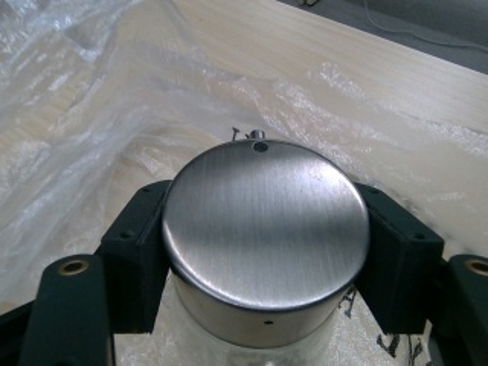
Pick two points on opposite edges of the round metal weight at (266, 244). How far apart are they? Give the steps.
Real size ≈ 4.2 cm
Edges: (165, 244), (368, 244)
Size in the image = 368 − 165 = 203 px
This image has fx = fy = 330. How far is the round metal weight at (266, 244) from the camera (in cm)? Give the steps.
Depth = focal length × real size ÷ size in the image = 330 × 4.2 ÷ 203 = 6.8 cm
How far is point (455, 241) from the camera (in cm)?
14.0
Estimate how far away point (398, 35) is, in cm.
143.6
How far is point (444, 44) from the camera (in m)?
1.391
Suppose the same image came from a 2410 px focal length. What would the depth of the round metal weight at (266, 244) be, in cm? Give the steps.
Depth = focal length × real size ÷ size in the image = 2410 × 4.2 ÷ 203 = 49.9 cm
